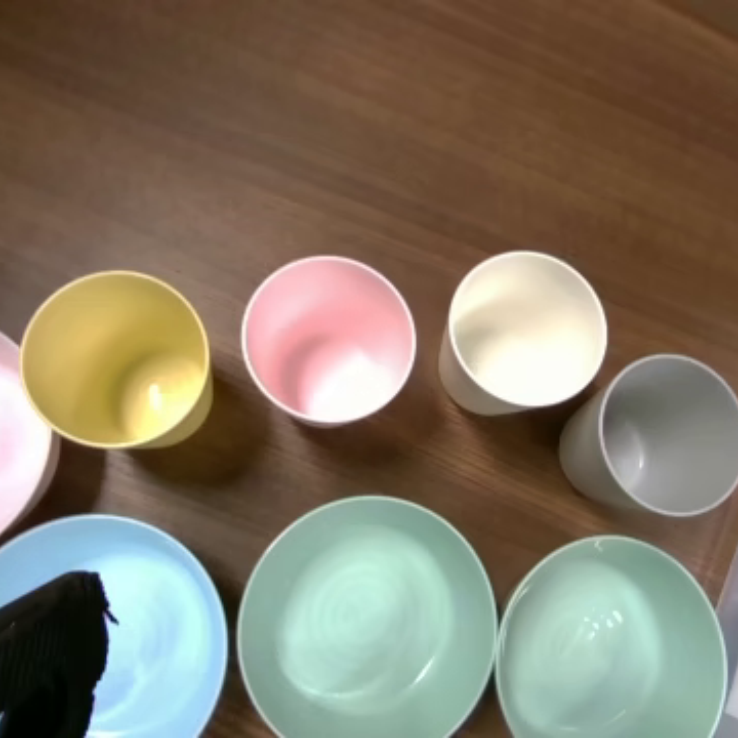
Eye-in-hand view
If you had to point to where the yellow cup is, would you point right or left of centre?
Left

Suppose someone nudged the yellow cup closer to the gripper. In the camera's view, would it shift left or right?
Right

